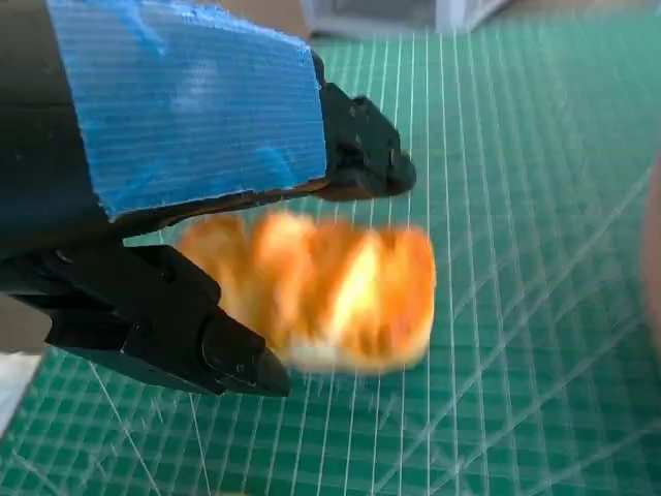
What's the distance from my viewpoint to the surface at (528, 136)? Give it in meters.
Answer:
0.225 m
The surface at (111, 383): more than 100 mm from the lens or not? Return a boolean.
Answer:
True
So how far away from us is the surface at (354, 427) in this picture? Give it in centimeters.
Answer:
15.7 cm
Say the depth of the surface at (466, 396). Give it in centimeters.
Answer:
15.6 cm
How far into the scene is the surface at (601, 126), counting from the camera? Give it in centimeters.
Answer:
21.9 cm
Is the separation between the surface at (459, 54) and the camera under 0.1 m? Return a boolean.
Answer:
False
